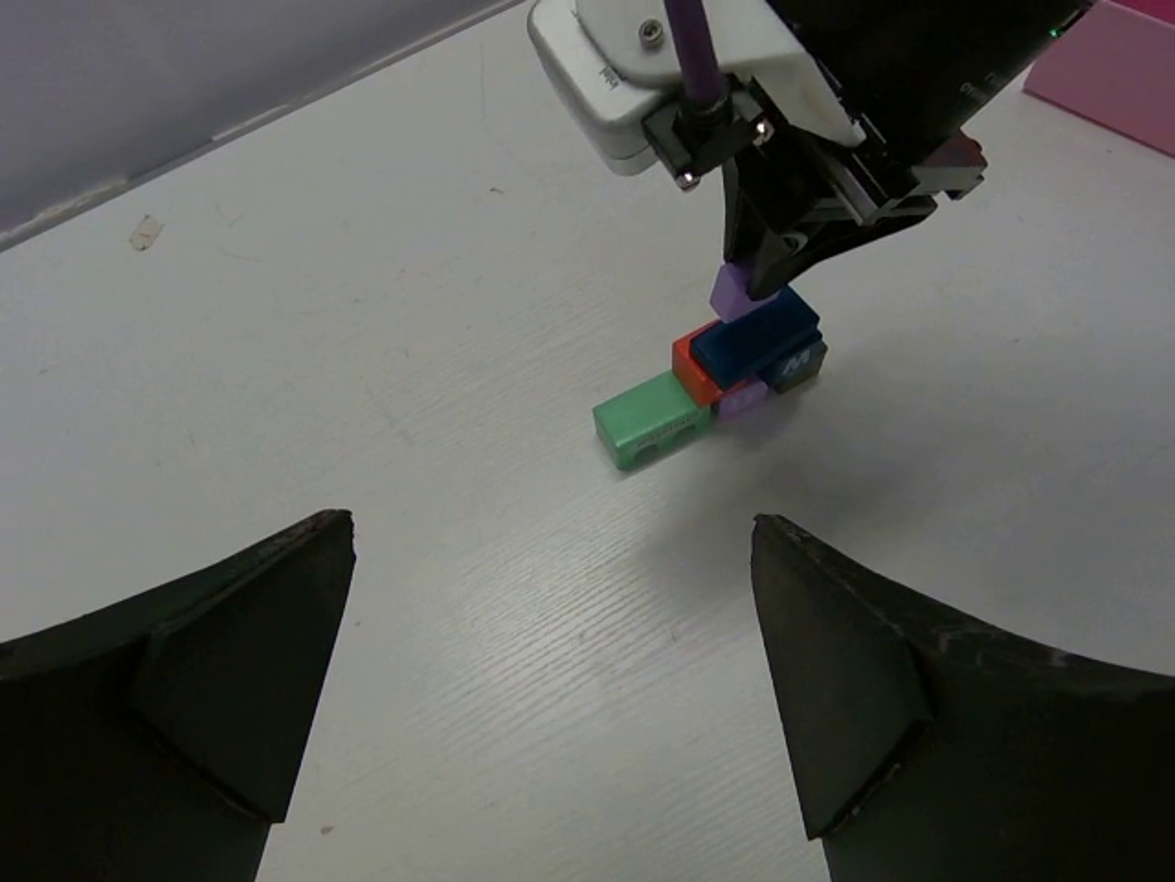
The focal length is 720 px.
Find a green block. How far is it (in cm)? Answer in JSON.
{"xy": [647, 416], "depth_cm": 39.7}
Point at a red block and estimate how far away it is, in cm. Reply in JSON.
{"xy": [696, 361], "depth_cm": 37.0}
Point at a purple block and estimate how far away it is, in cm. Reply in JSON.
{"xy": [744, 403], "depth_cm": 40.9}
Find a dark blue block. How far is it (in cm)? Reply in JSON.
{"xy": [757, 342], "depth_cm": 35.6}
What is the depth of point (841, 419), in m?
0.412
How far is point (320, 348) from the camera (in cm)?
47.5
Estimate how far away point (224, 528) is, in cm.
43.1
